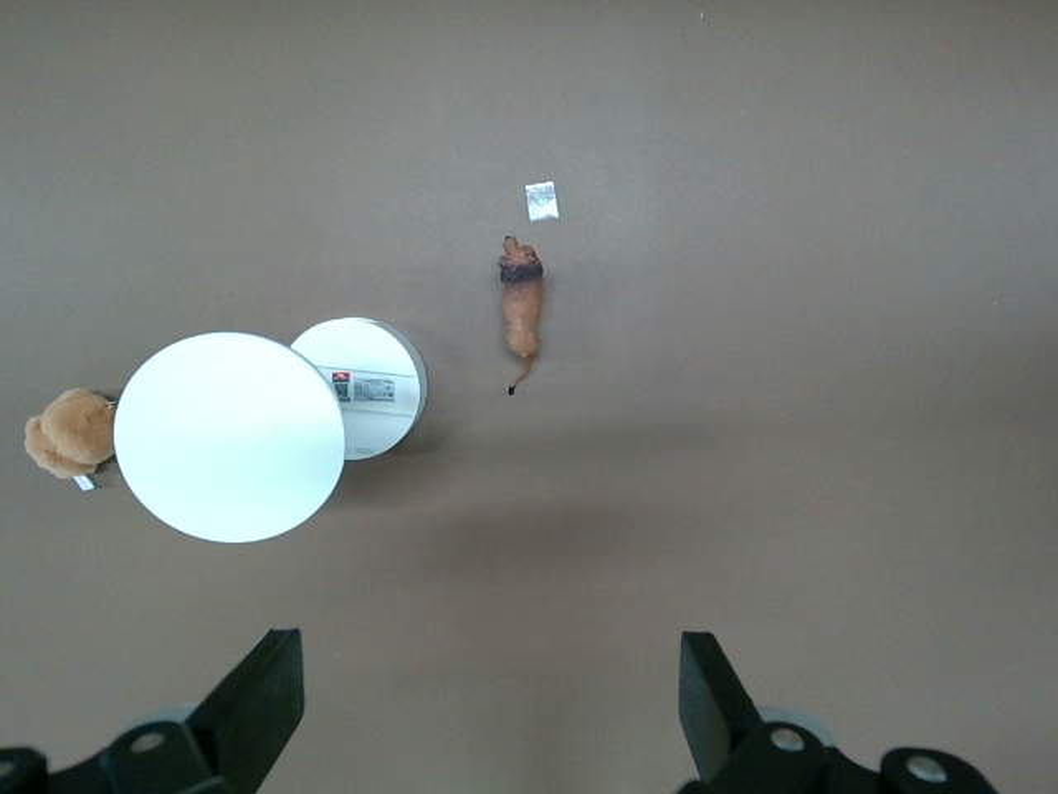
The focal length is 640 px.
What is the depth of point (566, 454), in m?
0.571
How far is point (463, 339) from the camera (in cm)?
55.5
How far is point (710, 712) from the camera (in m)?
0.122
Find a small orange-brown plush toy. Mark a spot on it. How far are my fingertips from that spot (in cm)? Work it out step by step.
Where the fingertips would meet: at (494, 646), depth ≈ 16.4 cm
Small orange-brown plush toy: at (71, 437), depth ≈ 52.0 cm
Forward = object depth - fingertip depth = 52.0 - 16.4 = 35.6 cm
Right of the fingertips ≈ -36.9 cm
Down from the fingertips ≈ -3.5 cm
Distance = √(forward² + right² + down²) = √(35.6² + (-36.9)² + (-3.5)²) = 51.4 cm
